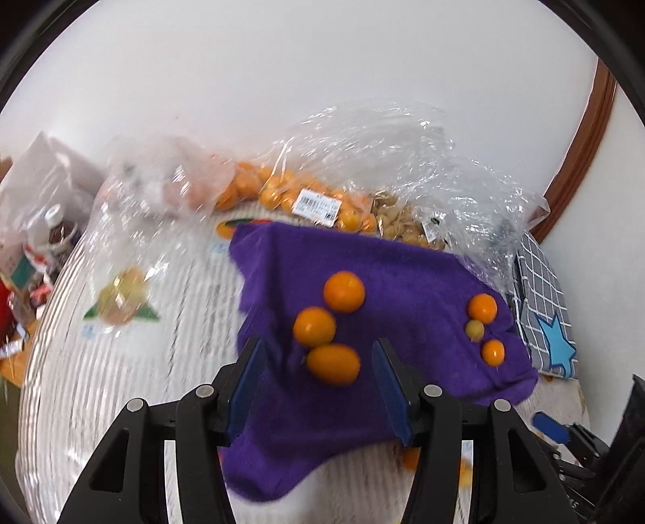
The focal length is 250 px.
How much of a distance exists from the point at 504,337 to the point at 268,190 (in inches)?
15.24

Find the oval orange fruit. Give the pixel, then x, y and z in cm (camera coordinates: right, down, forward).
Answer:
[333,364], at (1.1, 6.4, 18.1)

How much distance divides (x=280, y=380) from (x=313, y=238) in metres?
0.15

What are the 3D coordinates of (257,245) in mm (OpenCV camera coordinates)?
(-60, -34, 236)

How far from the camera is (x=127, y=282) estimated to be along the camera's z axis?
18.7cm

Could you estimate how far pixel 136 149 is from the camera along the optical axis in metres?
0.20

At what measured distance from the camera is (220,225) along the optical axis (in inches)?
11.00

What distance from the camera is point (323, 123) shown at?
292 millimetres

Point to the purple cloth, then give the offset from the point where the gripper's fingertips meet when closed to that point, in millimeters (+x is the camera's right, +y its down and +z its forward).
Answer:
(403, 282), offset (107, -31, 169)

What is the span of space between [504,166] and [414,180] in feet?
0.99

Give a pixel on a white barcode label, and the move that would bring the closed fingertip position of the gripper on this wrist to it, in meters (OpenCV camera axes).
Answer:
(317, 208), offset (-0.002, -0.130, 0.188)

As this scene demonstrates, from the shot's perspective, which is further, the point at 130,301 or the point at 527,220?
the point at 527,220

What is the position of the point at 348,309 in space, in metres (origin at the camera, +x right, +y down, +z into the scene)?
(0.028, 0.028, 0.234)

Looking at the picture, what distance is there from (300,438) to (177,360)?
0.12 meters

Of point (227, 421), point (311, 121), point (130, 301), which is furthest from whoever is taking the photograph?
point (311, 121)

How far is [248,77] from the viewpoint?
0.854ft

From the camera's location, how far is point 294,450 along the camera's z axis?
0.13 metres

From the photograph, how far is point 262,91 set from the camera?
28.1 cm

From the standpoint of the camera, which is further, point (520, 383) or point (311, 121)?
point (311, 121)

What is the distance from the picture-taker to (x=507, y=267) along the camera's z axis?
0.32 meters
